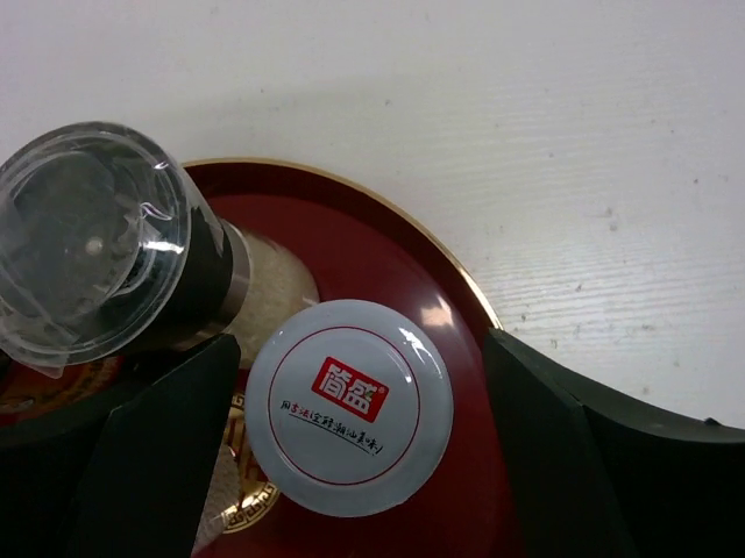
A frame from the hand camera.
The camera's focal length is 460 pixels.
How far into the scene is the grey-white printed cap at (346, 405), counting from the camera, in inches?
5.1 in, roughly.
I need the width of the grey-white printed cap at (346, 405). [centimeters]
I'd estimate 6.0 cm.
